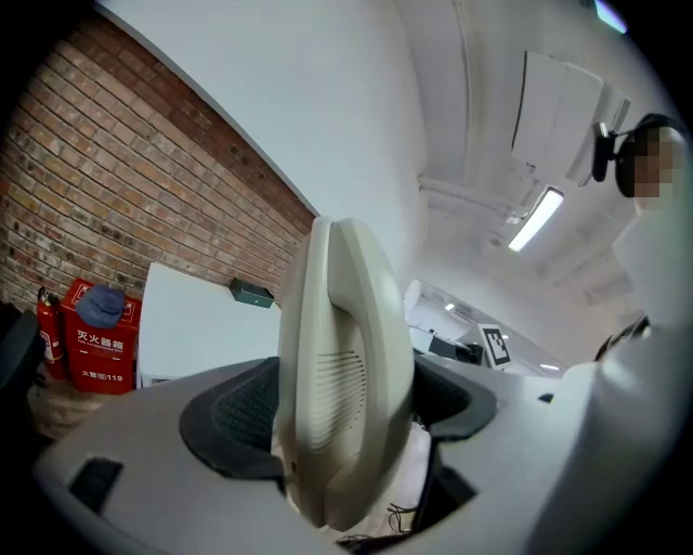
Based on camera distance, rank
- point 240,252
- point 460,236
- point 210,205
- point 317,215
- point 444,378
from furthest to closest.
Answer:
point 460,236
point 317,215
point 240,252
point 210,205
point 444,378

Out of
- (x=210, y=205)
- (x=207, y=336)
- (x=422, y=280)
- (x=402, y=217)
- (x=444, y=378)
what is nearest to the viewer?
(x=444, y=378)

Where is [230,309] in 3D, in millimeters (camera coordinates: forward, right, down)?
(720, -578, 152)

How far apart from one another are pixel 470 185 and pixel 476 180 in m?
0.128

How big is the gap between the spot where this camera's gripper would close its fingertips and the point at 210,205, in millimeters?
882

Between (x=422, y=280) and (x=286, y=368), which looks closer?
(x=286, y=368)

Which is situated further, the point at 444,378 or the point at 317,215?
the point at 317,215

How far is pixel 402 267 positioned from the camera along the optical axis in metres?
3.166

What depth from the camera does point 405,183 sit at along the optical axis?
1.619 m

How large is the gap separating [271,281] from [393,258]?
1904 mm

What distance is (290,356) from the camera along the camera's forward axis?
69 millimetres

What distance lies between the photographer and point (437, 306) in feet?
15.639

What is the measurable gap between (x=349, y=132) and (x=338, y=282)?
3.670ft

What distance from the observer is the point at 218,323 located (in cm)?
58.5

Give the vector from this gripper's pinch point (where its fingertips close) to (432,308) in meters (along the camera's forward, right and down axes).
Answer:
(4.689, 2.753, 0.870)

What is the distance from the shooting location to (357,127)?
79.6 centimetres

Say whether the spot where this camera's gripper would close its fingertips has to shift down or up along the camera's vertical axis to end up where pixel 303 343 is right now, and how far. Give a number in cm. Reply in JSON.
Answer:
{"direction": "up", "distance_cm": 2.6}

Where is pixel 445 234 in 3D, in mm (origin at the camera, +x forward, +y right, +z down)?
(3078, 2106, -939)

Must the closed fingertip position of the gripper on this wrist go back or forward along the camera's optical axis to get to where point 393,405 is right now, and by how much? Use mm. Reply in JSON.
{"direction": "back", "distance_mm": 56}

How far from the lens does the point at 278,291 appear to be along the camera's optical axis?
119.2cm

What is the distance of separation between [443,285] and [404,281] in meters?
0.860

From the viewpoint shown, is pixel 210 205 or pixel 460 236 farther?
pixel 460 236

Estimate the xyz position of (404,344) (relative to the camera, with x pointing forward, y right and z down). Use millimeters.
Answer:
(64, 25, 27)

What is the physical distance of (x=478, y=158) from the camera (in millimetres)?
1338

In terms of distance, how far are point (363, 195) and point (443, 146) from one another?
1445 millimetres

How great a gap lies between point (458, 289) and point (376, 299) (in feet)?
12.820

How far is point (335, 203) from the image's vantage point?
3.309 feet
